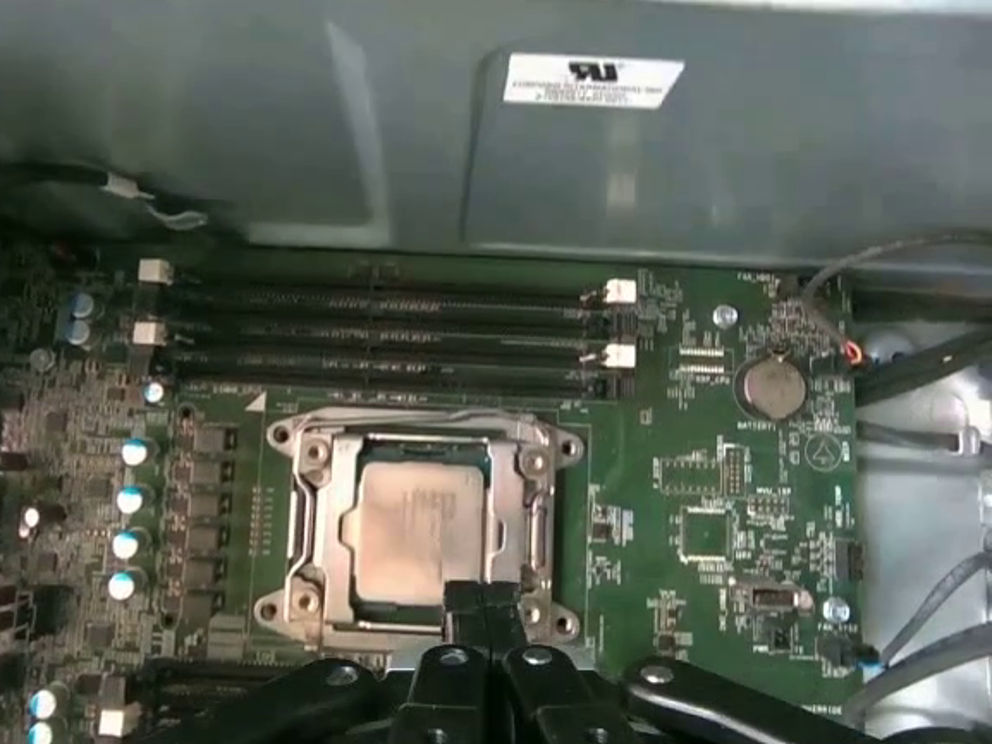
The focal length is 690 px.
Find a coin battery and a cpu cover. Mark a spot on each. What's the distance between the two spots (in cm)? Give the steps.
Coin battery: at (772, 385), depth: about 22.1 cm
Cpu cover: at (425, 435), depth: about 21.8 cm
Offset across the image: about 11.4 cm
Depth offset = 22.1 - 21.8 = 0.3 cm
Straight-line distance = sqrt(offset across the image^2 + depth offset^2) = sqrt(11.4^2 + 0.3^2) = 11.4 cm
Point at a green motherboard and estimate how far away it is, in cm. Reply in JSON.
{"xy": [719, 497], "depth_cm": 22.2}
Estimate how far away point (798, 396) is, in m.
0.22
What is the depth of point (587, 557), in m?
0.22
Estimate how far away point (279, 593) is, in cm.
21.5
